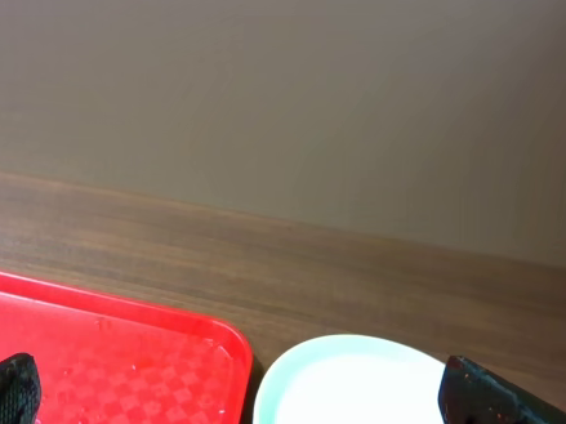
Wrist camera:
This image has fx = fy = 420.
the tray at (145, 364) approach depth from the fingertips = 0.186 m.
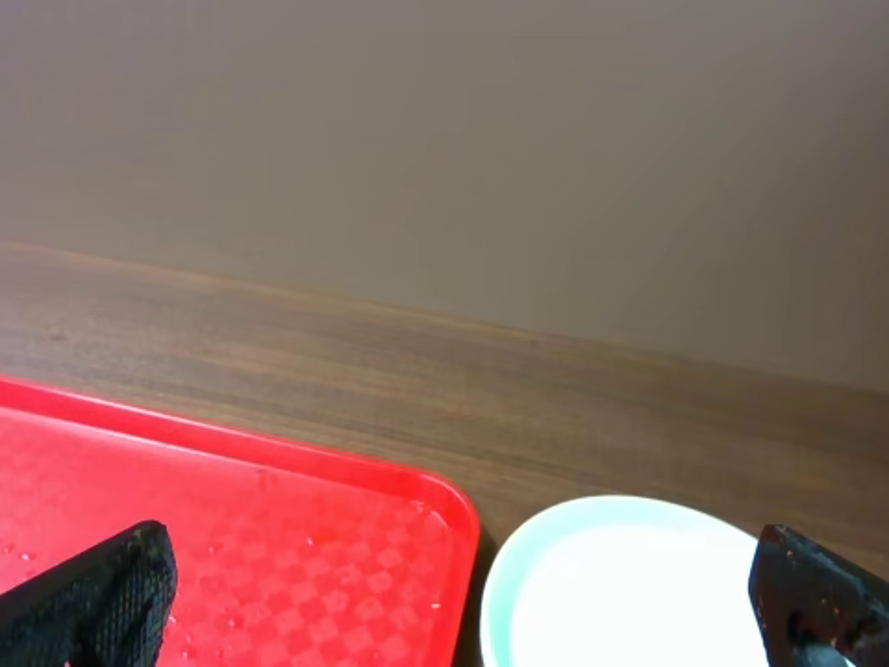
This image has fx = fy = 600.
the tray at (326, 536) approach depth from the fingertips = 0.187 m.
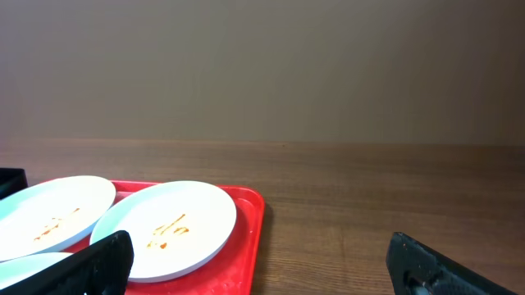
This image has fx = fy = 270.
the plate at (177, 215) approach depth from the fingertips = 0.235 m.
